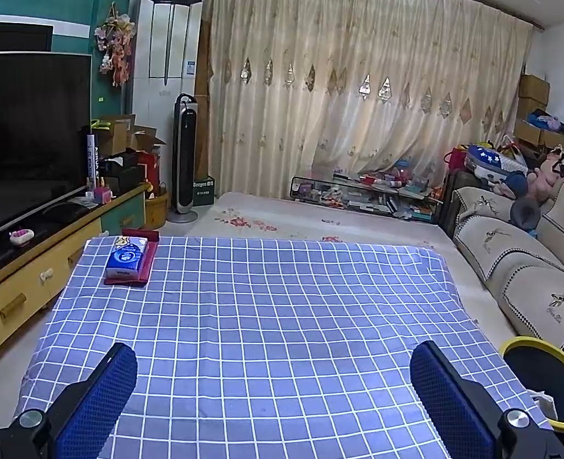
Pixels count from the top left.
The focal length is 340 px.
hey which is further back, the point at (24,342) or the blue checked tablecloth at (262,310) point at (24,342)
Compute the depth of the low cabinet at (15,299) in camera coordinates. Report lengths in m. 1.070
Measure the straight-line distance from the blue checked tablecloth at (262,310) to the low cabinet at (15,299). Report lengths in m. 1.263
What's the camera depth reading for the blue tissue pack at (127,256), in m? 0.481
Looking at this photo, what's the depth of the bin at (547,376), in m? 0.475
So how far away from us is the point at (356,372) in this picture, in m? 0.363
